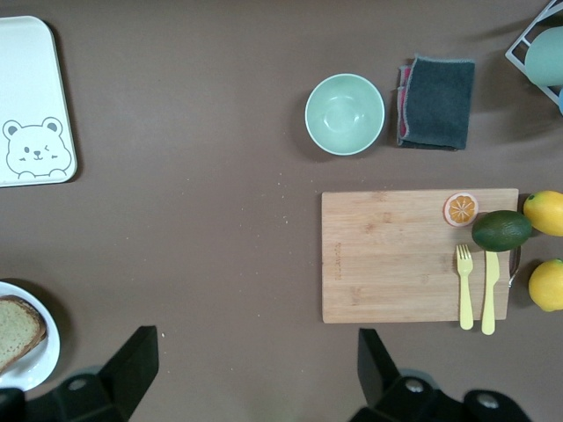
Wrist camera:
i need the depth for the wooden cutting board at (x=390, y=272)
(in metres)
About 0.592 m.
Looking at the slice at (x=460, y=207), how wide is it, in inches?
Roughly 2.2 in.
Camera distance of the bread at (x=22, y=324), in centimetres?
60.3 cm from the camera.
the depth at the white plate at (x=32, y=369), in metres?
Estimated at 0.645 m.
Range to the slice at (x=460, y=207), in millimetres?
Roughly 564 mm.
